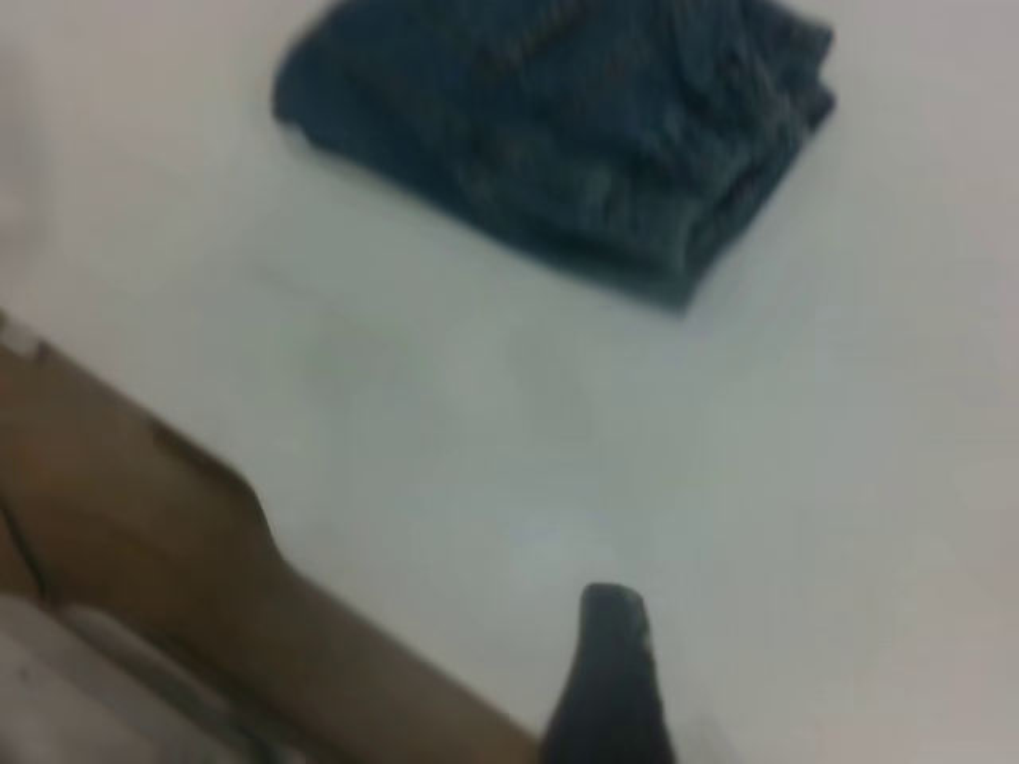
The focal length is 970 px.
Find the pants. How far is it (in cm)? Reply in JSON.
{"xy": [573, 134], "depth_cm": 52.7}
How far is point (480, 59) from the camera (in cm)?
55.0
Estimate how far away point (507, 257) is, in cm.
53.7
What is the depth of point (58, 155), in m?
0.545
